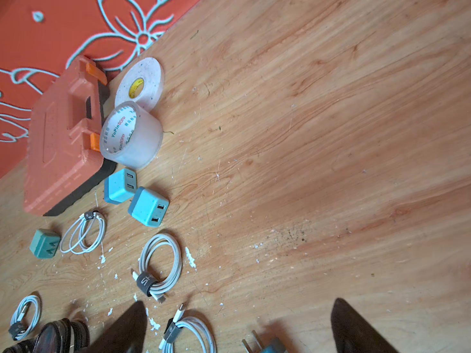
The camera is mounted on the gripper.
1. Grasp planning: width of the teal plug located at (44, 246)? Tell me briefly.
5.0 centimetres or so.
